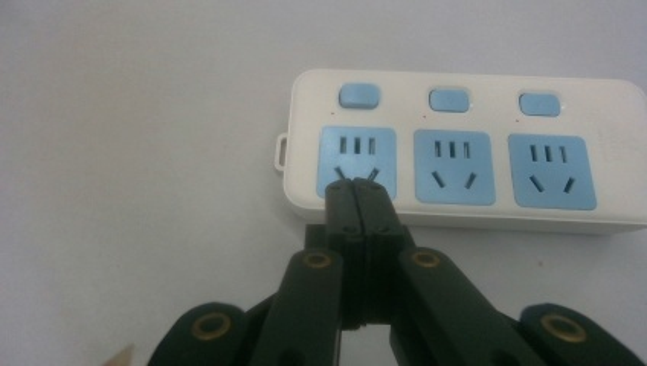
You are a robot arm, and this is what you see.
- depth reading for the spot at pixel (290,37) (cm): 20.0
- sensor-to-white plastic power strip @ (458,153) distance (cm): 14.4
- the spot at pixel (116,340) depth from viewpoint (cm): 15.4
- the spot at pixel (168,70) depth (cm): 19.6
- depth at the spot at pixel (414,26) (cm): 20.0
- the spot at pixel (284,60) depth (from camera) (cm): 19.6
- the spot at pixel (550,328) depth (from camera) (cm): 5.4
